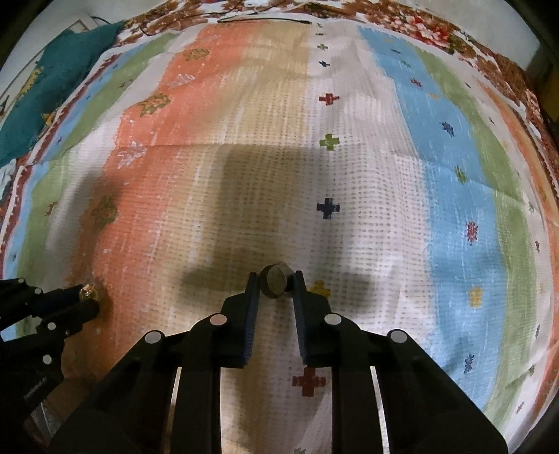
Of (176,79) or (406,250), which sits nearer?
(406,250)

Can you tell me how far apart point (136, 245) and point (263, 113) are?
15.5 cm

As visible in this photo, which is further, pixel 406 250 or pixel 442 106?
pixel 442 106

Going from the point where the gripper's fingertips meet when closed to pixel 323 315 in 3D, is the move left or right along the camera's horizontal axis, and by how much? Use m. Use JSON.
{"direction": "right", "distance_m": 0.018}

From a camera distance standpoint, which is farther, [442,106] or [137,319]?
[442,106]

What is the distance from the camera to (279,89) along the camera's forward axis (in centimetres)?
18.3

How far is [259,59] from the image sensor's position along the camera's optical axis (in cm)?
21.9

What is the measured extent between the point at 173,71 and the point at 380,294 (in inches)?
14.22

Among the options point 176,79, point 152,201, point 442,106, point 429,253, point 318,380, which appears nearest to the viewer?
point 318,380

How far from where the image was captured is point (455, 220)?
0.134 m

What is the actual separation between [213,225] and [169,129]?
0.396 ft

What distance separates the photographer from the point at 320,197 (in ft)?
0.479

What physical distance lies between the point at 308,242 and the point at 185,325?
9.7cm

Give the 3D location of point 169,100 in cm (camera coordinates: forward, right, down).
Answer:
(18.2, -12.0, -14.1)

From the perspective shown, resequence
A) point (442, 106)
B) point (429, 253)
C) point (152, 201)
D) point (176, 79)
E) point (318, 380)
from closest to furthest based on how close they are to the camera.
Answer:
point (318, 380) → point (429, 253) → point (152, 201) → point (442, 106) → point (176, 79)

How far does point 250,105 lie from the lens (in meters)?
0.178

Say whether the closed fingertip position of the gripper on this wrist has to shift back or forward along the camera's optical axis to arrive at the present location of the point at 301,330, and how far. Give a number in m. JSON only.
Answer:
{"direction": "back", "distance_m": 0.048}

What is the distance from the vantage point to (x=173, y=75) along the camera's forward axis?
8.54 inches

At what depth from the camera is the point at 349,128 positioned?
161mm

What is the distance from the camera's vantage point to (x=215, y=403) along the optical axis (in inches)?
1.73

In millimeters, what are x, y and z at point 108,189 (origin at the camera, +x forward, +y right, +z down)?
(156, -164, -38)

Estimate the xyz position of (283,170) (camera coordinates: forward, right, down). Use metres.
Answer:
(0.155, 0.004, -0.043)

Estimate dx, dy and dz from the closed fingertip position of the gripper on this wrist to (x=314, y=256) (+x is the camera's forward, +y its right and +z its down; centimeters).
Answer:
(0.4, 2.1, -1.9)

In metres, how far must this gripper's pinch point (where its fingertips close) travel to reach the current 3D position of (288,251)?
0.024

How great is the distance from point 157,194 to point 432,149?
245mm

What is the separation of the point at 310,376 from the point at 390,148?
0.586ft

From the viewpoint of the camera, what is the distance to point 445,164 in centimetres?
14.9
